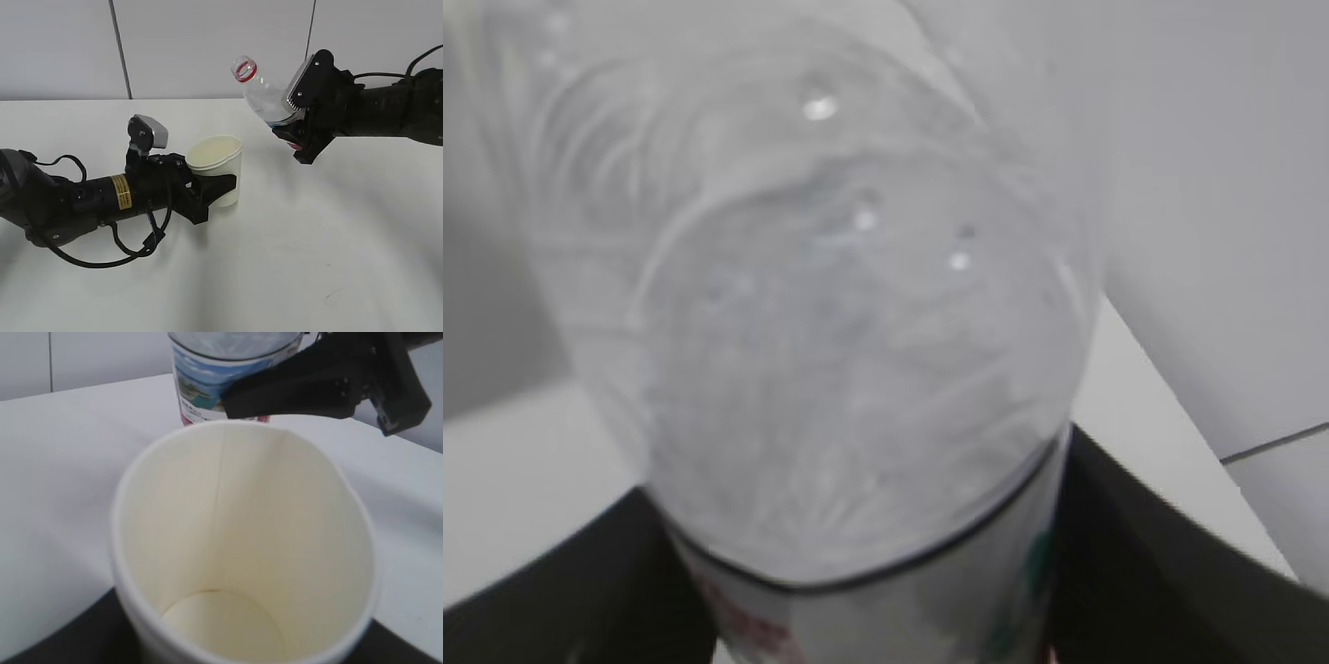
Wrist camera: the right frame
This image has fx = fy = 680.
Of point (x=558, y=541) and point (x=996, y=87), the camera is closer to point (x=558, y=541).
Comparing how far point (x=470, y=332) and point (x=1294, y=88) are from the camera, the nearer is point (x=470, y=332).
In this image, the depth of point (x=530, y=191) is roughly twenty-five centimetres.
